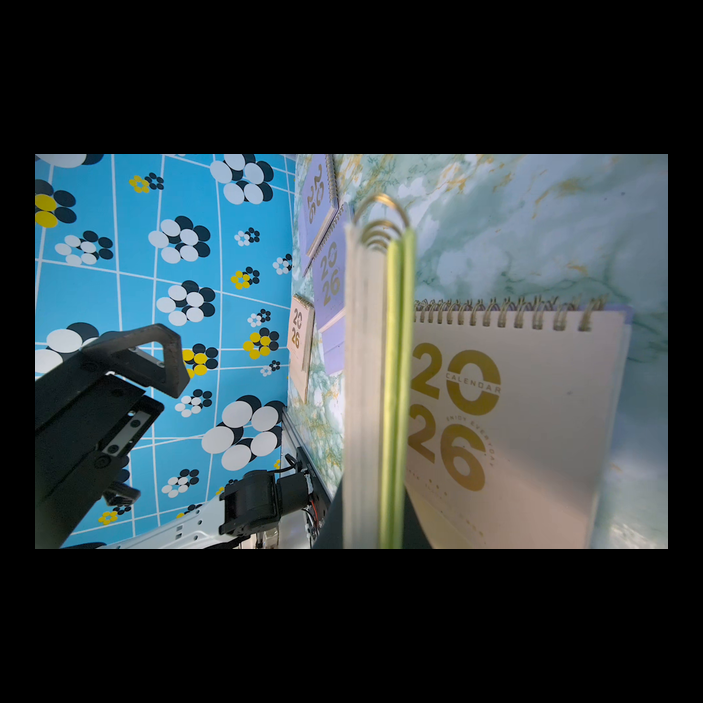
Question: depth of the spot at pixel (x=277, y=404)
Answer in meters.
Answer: 0.709 meters.

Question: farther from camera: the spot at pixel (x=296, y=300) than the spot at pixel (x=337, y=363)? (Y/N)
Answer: Y.

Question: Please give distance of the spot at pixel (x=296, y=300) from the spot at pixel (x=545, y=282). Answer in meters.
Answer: 0.486 meters.

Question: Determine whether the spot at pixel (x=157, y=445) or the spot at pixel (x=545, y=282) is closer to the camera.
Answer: The spot at pixel (x=545, y=282).

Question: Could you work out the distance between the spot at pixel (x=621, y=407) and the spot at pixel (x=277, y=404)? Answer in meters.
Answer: 0.739 meters.

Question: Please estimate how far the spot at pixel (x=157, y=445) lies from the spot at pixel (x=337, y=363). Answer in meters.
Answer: 0.575 meters.

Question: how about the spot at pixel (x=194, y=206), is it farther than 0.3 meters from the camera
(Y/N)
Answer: Y.

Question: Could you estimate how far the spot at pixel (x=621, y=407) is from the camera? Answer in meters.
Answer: 0.100 meters.

